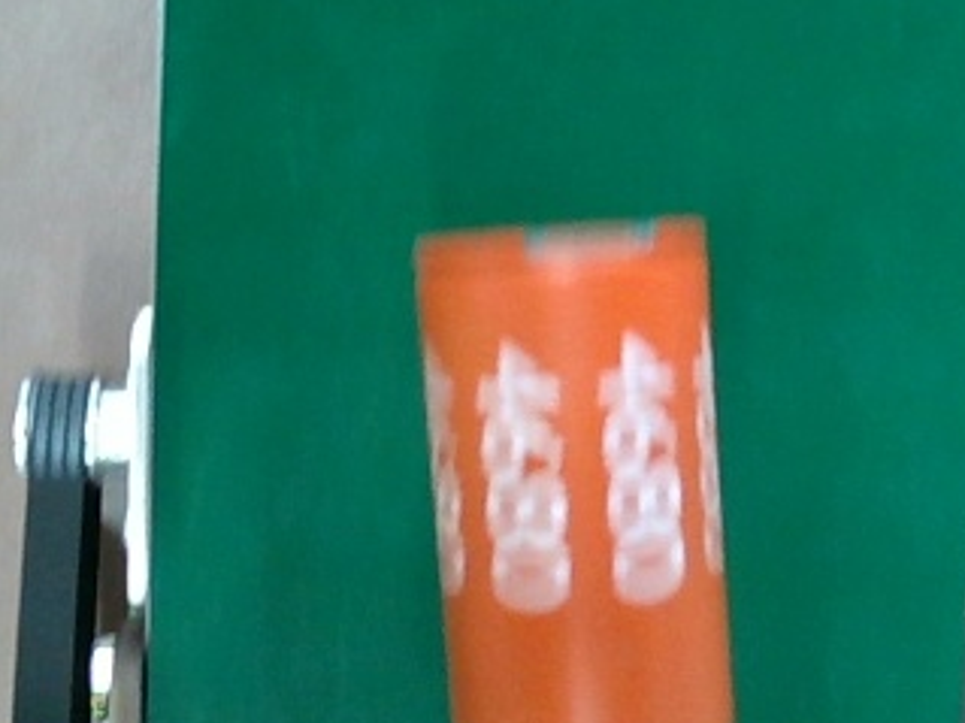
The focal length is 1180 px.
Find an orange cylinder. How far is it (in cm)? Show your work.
Location: (567, 334)
Edges: (438, 523), (719, 506)
Size in pixels = √((719 − 438)² + (523 − 506)²) = 282 px
Real size ≈ 4.5 cm
Distance from the camera = focal length × real size / size in pixels = 1180 × 4.5 / 282 = 18.8 cm
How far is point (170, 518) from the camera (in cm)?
19.4
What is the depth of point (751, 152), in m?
0.203
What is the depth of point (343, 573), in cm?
20.0
